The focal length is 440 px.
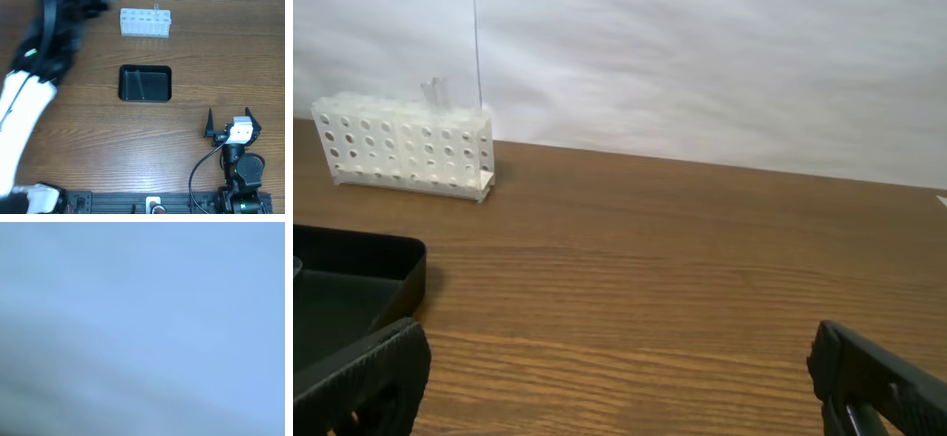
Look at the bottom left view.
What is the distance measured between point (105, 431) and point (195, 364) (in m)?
0.157

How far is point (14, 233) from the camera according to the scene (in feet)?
1.265

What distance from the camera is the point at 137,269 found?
39.8 cm

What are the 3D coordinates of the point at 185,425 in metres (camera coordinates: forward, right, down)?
(0.516, 0.052, 0.117)

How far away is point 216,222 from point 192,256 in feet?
0.116

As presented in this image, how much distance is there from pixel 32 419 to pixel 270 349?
0.979ft

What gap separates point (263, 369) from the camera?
45.4cm

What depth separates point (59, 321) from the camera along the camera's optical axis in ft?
1.441

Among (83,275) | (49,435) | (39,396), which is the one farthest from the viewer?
(49,435)

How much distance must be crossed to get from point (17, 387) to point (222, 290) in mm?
261

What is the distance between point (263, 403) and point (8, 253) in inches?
12.22

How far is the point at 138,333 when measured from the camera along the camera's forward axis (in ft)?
1.441

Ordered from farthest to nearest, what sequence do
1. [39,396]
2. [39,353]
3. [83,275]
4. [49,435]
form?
[49,435] → [39,396] → [39,353] → [83,275]

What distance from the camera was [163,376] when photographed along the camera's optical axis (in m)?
0.472

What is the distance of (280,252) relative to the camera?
37.6 cm

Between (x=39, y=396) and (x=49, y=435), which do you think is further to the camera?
(x=49, y=435)

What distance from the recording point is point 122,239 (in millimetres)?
382

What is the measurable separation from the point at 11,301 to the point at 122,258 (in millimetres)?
123

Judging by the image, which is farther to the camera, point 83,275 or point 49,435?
point 49,435

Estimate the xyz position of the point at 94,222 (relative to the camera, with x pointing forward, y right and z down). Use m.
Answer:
(0.374, -0.041, -0.089)

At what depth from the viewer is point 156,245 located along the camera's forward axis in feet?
1.253

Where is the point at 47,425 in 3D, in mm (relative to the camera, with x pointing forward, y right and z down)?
(540, -120, 123)
